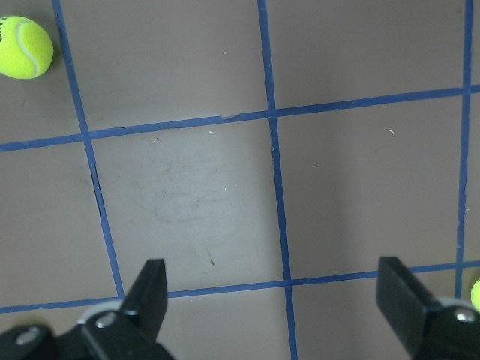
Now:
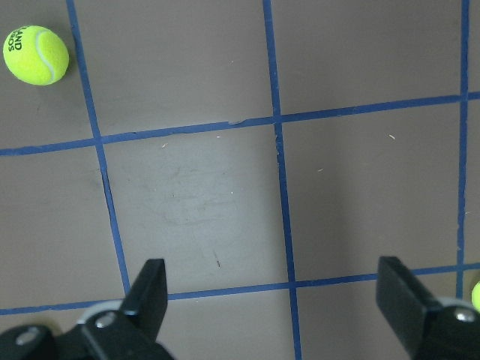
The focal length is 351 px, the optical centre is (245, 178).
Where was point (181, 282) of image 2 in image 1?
[174, 280]
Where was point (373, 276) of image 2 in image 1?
[371, 274]
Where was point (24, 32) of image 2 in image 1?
[4, 23]
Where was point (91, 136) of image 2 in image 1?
[79, 132]
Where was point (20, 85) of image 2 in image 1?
[2, 78]
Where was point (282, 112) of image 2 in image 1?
[277, 106]
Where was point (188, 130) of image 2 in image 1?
[179, 125]
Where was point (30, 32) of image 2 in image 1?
[10, 23]
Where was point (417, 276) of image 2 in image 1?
[416, 275]
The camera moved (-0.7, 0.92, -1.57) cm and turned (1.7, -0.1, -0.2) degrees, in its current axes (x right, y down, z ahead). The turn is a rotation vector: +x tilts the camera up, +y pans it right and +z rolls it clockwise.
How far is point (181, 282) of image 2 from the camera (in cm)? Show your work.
In image 1: (174, 280)
Lens distortion: small
Corrected for the turn = (174, 280) rotated by (-1.7, 0.1, 0.2) degrees = (174, 291)
Shift in y = 291 - 282 = 9 px, too small to triangulate
Depth by eye ~ 50.9 cm
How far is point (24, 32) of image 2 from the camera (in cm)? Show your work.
In image 1: (4, 23)
Lens distortion: small
Corrected for the turn = (4, 23) rotated by (-1.7, 0.1, 0.2) degrees = (8, 35)
Shift in x = 8 - 24 = -16 px
Pixels from centre = 8 - 245 = -237 px
Depth = (focal length * move right - pixels from centre * move ahead) / shift = (351 * (-0.7) - (-237) * (-1.57)) / (-16) = (-245.7 - 372.09) / (-16) = -617.79 / (-16) = 38.6 cm
